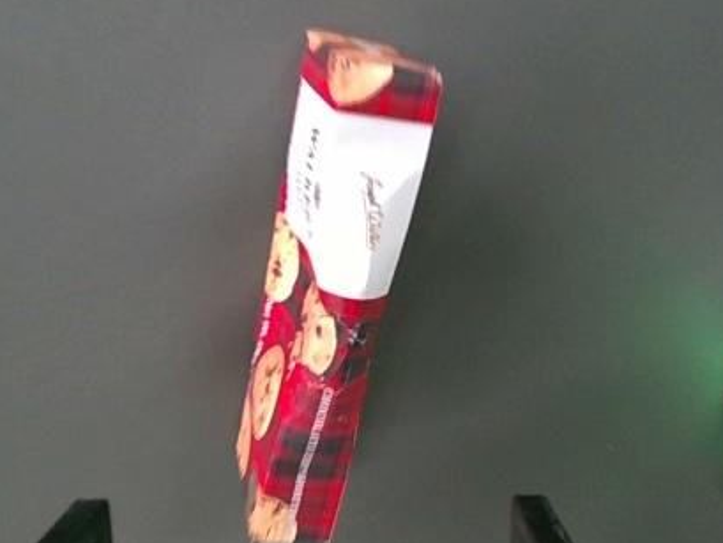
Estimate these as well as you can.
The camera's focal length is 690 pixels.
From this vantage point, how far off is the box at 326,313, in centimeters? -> 31.9 cm.
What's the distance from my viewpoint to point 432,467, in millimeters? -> 469 mm.
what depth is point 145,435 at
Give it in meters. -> 0.423 m.
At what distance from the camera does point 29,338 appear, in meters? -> 0.385 m.
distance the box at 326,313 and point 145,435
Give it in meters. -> 0.177 m.
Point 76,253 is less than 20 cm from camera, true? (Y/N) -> N.
